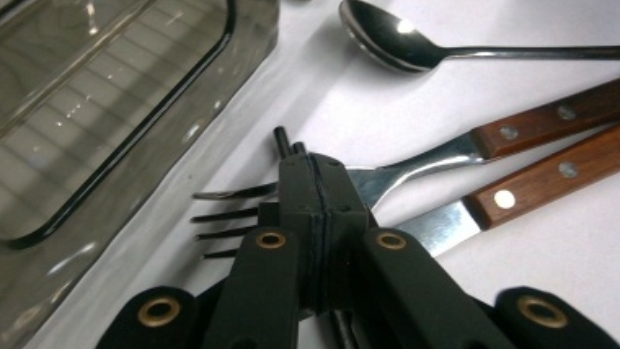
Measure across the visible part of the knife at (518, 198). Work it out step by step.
True size ≈ 1.3 cm
Opposite edges: (508, 176), (525, 213)
Apparent size = √((525 − 508)² + (213 − 176)²) = 41 px
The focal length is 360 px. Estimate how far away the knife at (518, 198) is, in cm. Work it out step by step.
Depth = focal length × true size ÷ apparent size = 360 × 1.3 ÷ 41 = 11.4 cm
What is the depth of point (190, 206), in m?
0.121
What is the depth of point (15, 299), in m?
0.087
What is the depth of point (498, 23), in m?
0.164
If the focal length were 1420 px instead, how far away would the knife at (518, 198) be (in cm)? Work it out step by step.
Depth = focal length × true size ÷ apparent size = 1420 × 1.3 ÷ 41 = 45.0 cm
